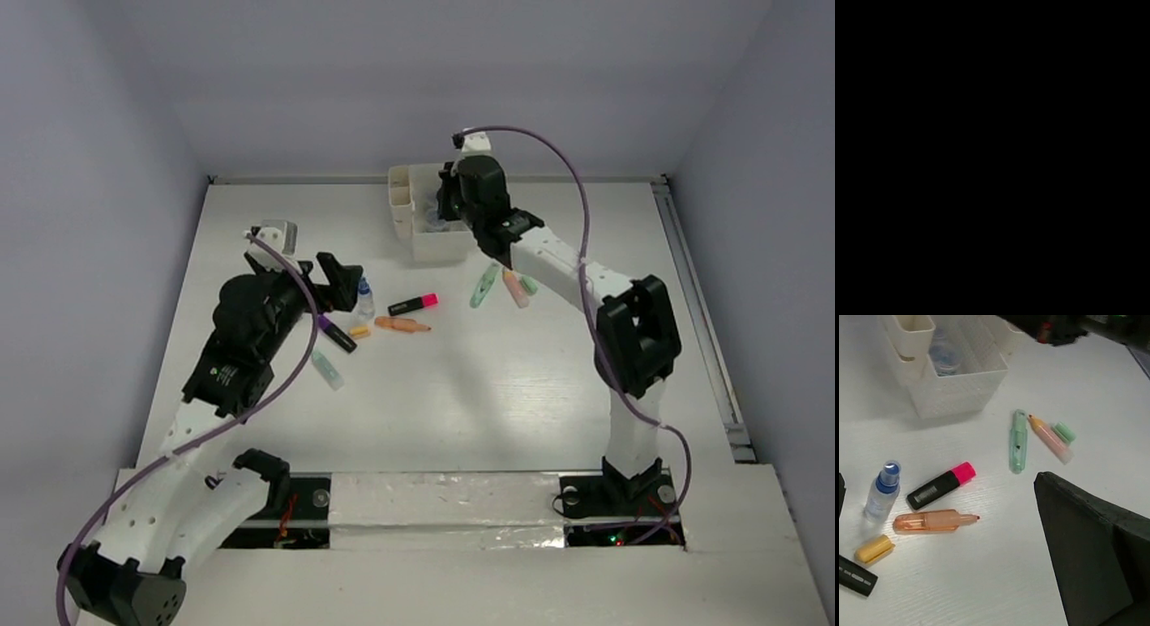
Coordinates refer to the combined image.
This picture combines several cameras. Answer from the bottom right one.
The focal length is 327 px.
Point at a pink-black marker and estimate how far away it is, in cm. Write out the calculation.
Location: (942, 484)
Opposite edges: (909, 504), (973, 467)
Apparent size = √((973 − 909)² + (504 − 467)²) = 74 px
Real size ≈ 10.7 cm
Depth = focal length × real size / apparent size = 327 × 10.7 / 74 = 47.3 cm
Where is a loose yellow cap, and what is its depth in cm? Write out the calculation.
Location: (874, 550)
Opposite edges: (868, 541), (879, 559)
Apparent size = √((879 − 868)² + (559 − 541)²) = 21 px
Real size ≈ 2.5 cm
Depth = focal length × real size / apparent size = 327 × 2.5 / 21 = 38.9 cm
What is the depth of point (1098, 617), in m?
0.088
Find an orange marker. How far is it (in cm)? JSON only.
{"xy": [932, 522], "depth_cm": 41.6}
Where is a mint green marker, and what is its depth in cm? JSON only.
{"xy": [1017, 440], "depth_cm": 53.6}
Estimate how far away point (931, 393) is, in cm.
45.0
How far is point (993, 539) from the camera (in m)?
0.443
